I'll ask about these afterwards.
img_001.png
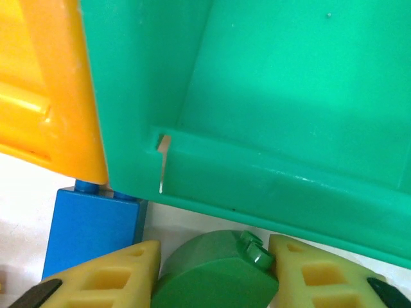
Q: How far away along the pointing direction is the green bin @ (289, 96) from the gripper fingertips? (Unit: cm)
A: 4 centimetres along the approach axis.
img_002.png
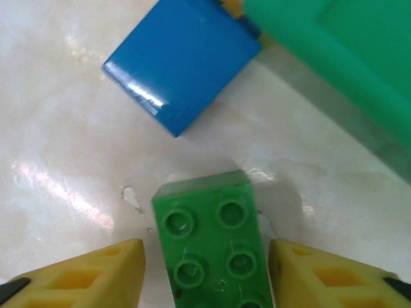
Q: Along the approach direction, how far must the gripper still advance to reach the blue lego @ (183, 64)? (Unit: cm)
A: Something like 1 centimetre.
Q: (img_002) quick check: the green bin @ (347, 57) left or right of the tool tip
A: Hmm, right.
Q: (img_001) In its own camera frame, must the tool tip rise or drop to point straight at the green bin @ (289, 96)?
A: Up, toward the green bin @ (289, 96).
